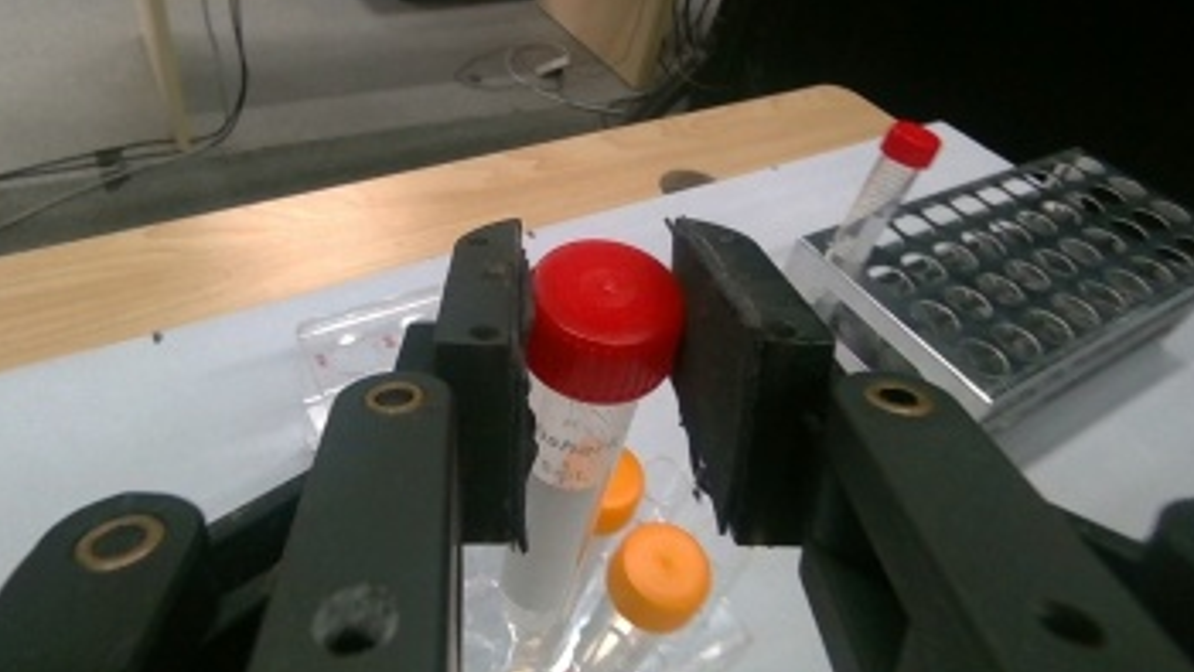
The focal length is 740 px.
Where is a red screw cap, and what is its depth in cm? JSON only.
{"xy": [605, 291], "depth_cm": 9.8}
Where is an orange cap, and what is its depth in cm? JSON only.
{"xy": [660, 571], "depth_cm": 15.5}
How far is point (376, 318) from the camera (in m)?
0.264
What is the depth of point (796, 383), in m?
0.076
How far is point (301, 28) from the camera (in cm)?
203.6
